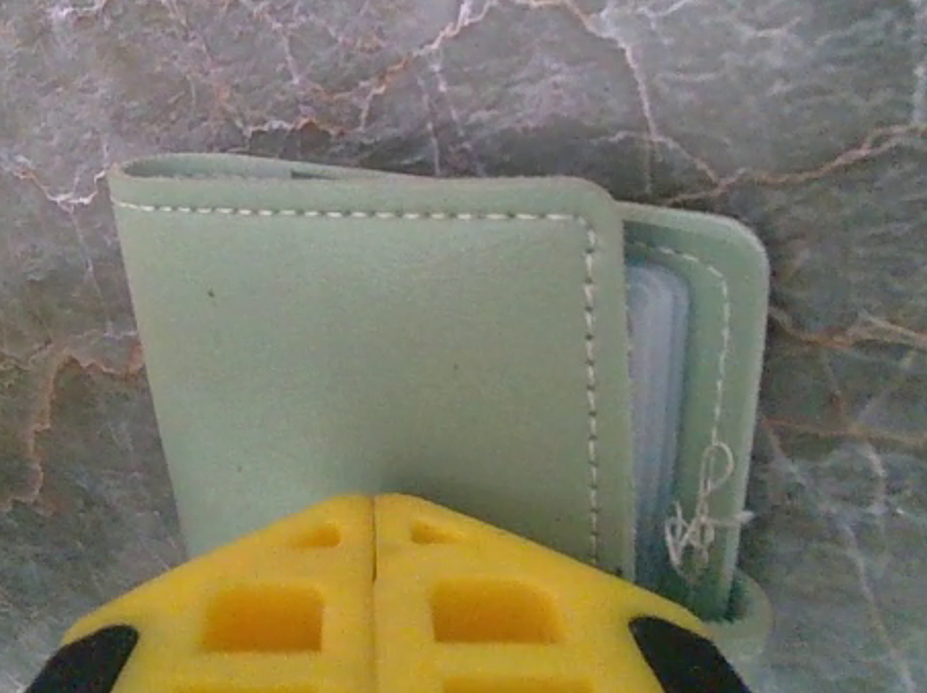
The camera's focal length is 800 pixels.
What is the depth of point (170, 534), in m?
0.151
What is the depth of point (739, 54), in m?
0.076
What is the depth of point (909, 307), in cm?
7.5
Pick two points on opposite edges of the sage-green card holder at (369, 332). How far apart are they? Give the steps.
Physical size: about 7.5 cm
Edge pixels: (150, 384), (751, 424)
Apparent size = sqrt((751 - 150)^2 + (424 - 384)^2) = 602 px
